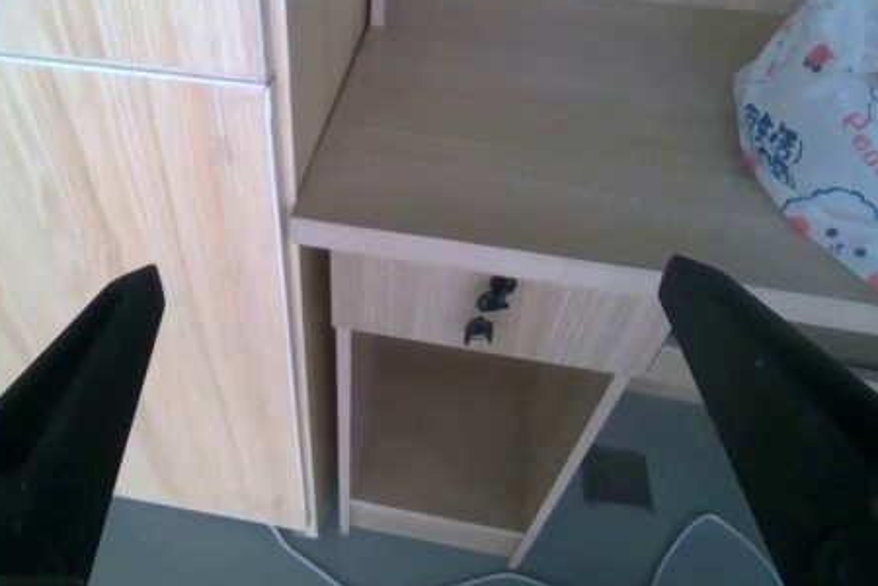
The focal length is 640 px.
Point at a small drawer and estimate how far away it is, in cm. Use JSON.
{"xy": [402, 299], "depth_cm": 57.6}
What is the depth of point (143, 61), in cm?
43.5
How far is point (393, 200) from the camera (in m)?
0.53
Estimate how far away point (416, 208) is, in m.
0.52
